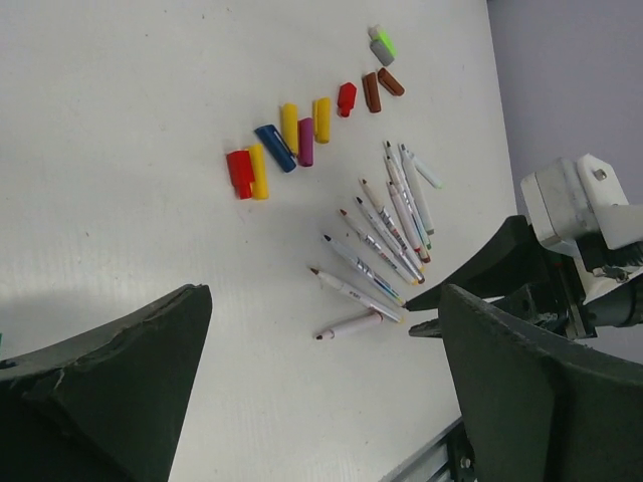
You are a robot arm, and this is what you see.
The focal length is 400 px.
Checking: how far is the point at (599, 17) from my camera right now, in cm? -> Depth: 67 cm.
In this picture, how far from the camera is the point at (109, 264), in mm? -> That's 220 mm.
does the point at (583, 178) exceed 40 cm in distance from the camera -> No.
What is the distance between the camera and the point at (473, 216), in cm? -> Its depth is about 58 cm.
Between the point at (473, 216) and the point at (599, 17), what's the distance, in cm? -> They're about 43 cm apart.
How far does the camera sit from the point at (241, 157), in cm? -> Looks like 28 cm.
